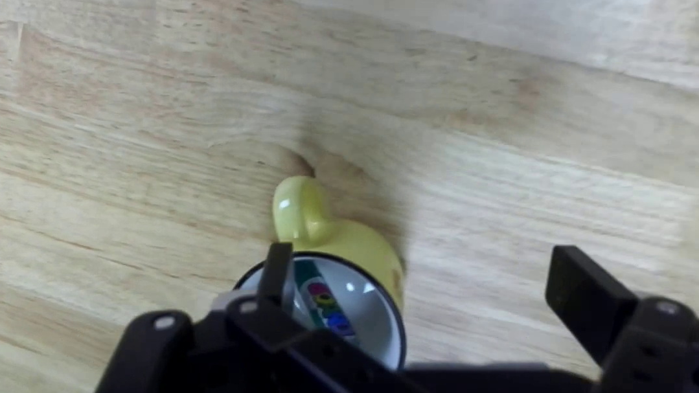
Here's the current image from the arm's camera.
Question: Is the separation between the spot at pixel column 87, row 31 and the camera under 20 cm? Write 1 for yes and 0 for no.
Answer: 0

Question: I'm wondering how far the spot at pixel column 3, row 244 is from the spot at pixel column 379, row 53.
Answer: 32.3 cm

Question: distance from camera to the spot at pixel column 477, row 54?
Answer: 27.7 cm

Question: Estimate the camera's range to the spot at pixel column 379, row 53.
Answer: 28.6 cm

